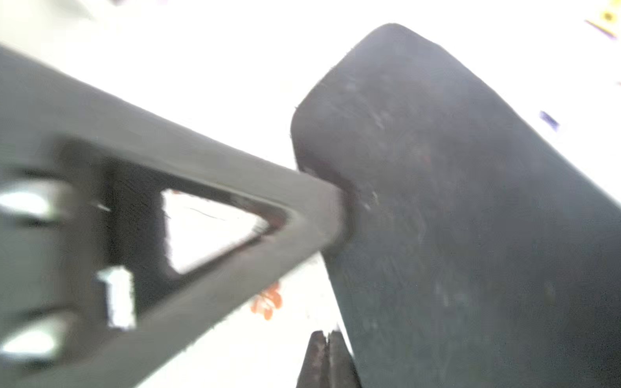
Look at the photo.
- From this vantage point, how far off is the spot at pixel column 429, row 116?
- 9.9 centimetres.
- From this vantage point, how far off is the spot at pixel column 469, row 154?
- 9.0 centimetres.
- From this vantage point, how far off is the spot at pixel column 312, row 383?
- 7.0 centimetres.
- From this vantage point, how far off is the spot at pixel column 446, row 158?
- 9.2 centimetres.
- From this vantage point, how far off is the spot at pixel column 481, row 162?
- 8.8 centimetres.
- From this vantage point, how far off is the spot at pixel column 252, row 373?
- 11.6 centimetres.
